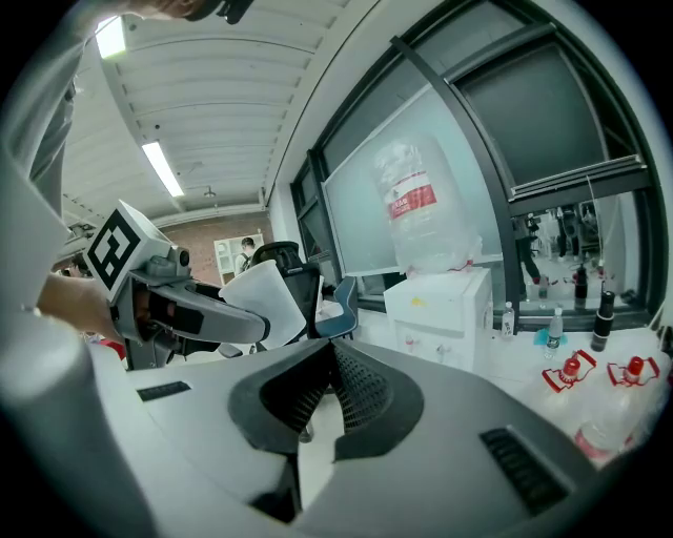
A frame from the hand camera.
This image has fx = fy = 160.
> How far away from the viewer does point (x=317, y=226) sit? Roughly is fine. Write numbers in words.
two hundred thirty-five centimetres
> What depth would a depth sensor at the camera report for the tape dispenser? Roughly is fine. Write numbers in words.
not in frame
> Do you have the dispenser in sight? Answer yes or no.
yes
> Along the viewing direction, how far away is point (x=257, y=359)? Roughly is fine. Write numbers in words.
seven centimetres
